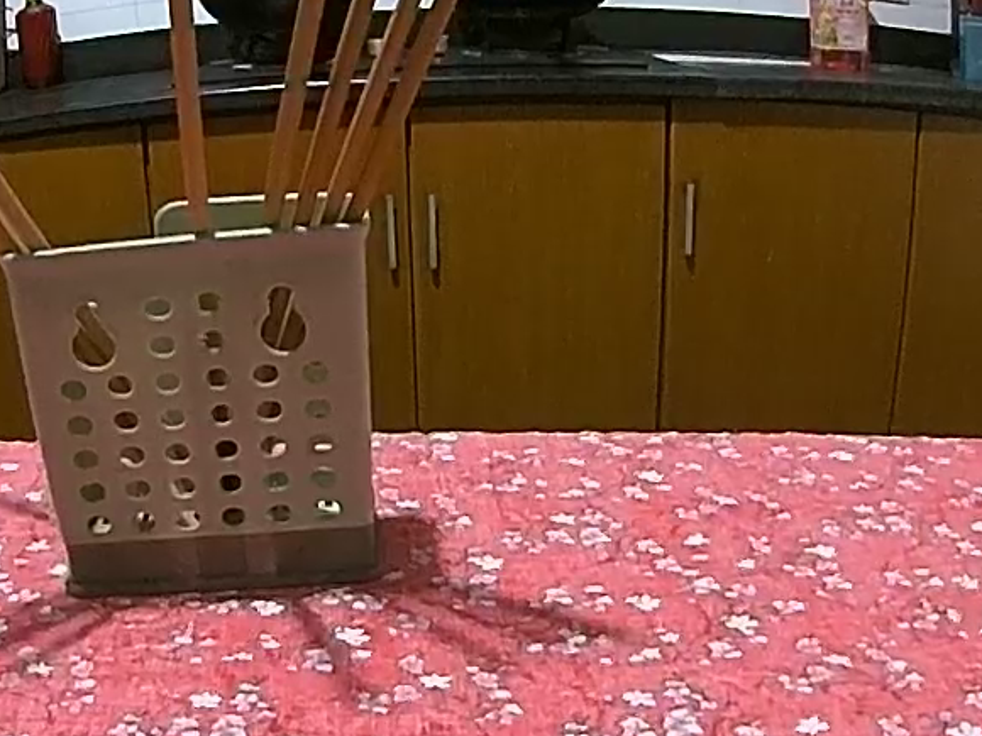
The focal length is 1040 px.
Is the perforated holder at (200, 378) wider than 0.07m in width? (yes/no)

yes

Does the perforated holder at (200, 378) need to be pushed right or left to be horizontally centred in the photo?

right

